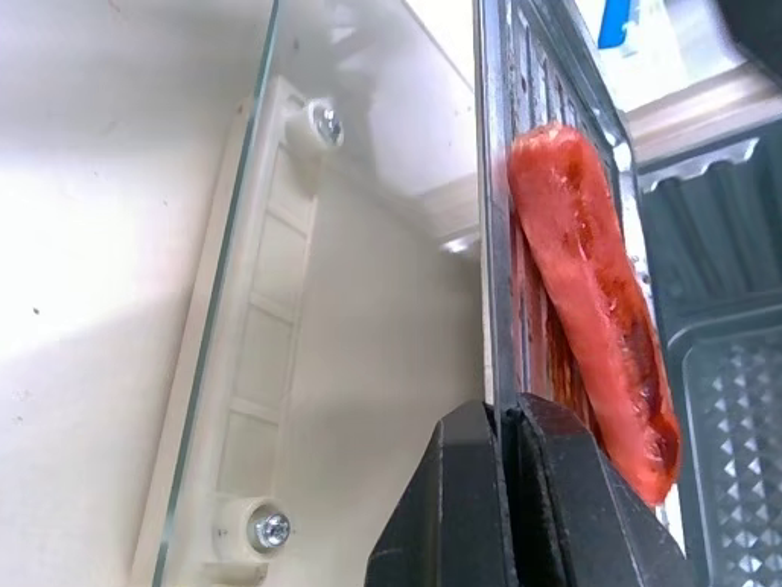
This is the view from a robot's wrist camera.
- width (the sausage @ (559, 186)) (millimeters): 19
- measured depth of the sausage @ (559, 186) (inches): 4
